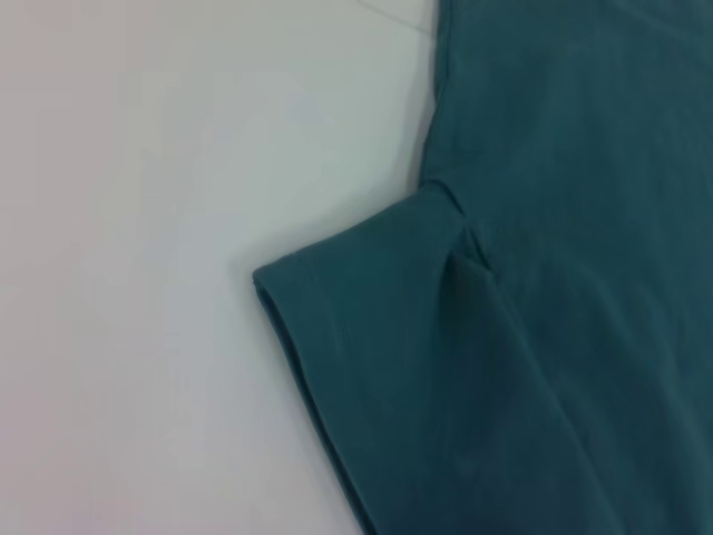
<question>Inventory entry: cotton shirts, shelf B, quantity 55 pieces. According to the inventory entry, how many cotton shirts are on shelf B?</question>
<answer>The entry lists 55 pieces.</answer>
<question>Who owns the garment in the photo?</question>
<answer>Can't tell from the photo.</answer>
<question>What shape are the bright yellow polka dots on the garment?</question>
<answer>There are no dots; it's plain.</answer>
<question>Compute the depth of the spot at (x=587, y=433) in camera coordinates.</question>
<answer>23.1 cm</answer>
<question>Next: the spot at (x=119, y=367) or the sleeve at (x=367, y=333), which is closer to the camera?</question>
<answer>The spot at (x=119, y=367)</answer>
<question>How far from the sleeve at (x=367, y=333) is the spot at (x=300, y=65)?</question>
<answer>10.8 cm</answer>
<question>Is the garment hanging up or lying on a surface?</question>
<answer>It is lying on a pale surface.</answer>
